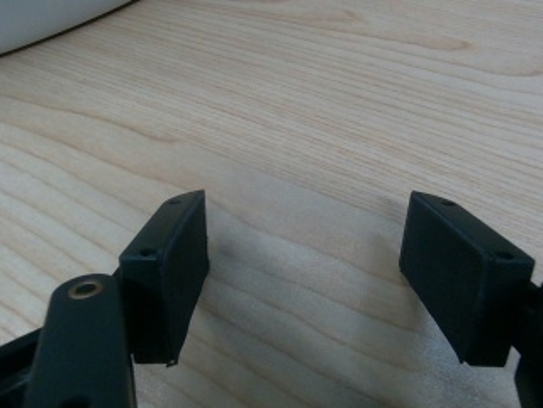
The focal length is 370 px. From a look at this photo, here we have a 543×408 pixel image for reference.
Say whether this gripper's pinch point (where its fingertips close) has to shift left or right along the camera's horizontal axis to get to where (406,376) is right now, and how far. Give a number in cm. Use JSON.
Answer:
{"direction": "right", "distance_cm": 2.9}

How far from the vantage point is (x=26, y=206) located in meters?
0.13

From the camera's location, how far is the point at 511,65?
0.16 m

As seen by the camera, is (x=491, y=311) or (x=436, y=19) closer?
(x=491, y=311)

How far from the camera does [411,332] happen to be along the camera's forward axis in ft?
0.35

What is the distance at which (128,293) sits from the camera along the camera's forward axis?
0.07 m

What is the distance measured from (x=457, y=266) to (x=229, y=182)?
0.08m

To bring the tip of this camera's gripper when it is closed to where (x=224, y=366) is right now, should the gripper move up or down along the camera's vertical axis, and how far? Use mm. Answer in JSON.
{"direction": "down", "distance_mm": 39}

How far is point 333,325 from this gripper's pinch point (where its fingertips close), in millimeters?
31

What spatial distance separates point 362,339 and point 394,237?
3.5 centimetres

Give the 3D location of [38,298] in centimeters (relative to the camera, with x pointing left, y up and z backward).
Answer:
(7.3, -2.9, -11.4)

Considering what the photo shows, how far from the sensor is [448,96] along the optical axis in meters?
0.15

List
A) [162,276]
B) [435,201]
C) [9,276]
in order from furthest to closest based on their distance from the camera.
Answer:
1. [9,276]
2. [435,201]
3. [162,276]

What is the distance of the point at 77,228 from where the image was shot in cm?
12.5

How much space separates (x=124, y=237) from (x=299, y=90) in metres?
0.09

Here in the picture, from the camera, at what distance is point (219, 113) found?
0.15 metres

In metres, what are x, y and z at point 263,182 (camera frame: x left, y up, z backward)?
(0.003, 0.008, -0.133)

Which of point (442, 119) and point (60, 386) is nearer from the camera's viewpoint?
point (60, 386)

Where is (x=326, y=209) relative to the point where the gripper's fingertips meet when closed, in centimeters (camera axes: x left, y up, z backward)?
(-1.1, 0.4, -1.4)

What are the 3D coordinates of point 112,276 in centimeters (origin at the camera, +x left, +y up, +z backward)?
(2.9, -1.3, -6.7)

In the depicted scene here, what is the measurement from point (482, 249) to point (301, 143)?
8.4 cm

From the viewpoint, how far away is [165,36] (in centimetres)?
17.5

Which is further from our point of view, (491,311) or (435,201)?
(435,201)

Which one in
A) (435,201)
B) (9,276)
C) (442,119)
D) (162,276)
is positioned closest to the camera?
(162,276)

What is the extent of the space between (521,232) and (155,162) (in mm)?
129

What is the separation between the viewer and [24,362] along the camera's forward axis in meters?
0.06

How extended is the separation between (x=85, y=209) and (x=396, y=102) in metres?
0.13
